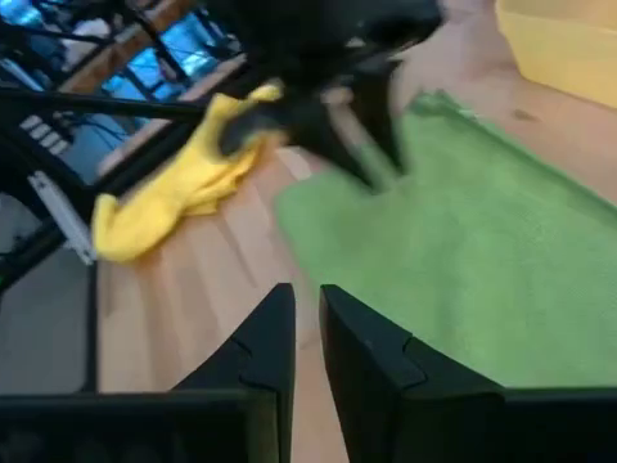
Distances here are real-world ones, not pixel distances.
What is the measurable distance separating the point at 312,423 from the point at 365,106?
0.702 ft

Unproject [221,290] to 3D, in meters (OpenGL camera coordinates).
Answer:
(-0.083, -0.055, -0.393)

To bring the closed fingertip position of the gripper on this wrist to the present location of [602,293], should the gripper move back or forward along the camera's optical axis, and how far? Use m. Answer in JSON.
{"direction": "forward", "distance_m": 0.133}

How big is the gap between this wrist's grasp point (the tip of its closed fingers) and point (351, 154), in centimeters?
18.9

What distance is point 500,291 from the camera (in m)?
0.270

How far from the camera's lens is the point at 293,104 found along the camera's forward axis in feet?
0.862

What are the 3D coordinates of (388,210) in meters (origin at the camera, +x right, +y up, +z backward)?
(0.066, 0.018, -0.356)

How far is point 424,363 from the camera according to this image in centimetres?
6.9

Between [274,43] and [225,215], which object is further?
[225,215]

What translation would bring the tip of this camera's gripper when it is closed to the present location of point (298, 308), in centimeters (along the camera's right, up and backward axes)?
(-1.1, -4.3, -22.7)

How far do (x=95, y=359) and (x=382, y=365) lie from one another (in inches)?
17.20

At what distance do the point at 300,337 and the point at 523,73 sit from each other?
0.951 feet

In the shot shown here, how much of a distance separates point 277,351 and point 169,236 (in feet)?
1.506

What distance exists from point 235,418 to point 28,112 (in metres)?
0.647

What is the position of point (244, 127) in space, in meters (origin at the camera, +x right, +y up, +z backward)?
(-0.038, 0.062, -0.249)

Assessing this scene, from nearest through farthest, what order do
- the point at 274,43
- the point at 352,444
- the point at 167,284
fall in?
the point at 352,444 < the point at 274,43 < the point at 167,284

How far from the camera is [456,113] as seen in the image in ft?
1.270

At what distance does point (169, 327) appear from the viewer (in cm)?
39.6

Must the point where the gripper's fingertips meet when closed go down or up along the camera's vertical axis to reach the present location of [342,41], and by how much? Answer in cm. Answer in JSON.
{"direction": "up", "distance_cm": 13.5}

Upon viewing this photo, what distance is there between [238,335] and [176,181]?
47.2cm

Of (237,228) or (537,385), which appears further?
(237,228)

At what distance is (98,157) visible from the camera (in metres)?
0.688

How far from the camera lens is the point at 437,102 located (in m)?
0.409

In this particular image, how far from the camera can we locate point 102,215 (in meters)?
0.506

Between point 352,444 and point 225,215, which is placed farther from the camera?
point 225,215

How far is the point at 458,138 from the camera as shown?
36.8cm

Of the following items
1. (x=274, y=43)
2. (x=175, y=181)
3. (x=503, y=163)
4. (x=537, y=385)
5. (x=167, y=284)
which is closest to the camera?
(x=537, y=385)
